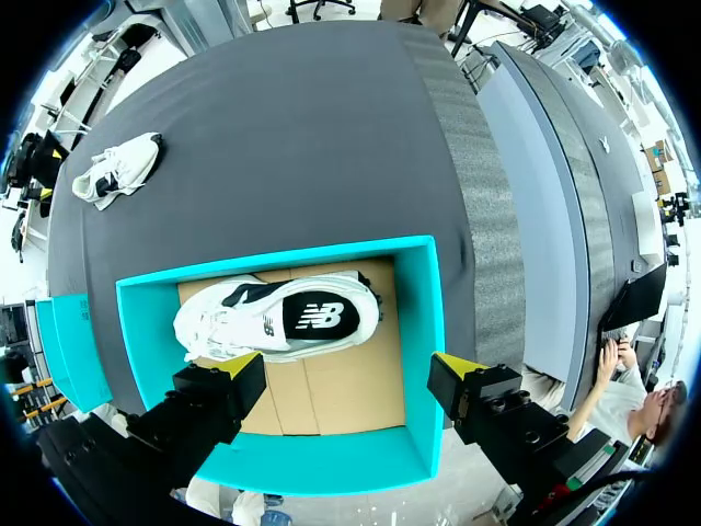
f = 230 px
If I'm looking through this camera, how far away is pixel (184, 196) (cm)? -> 32.1cm
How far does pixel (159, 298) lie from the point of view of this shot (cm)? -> 26.2cm
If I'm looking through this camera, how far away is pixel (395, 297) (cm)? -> 32.8cm
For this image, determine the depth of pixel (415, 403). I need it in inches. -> 10.3in
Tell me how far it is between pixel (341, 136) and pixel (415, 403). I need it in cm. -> 41.4cm
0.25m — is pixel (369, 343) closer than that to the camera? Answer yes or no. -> no
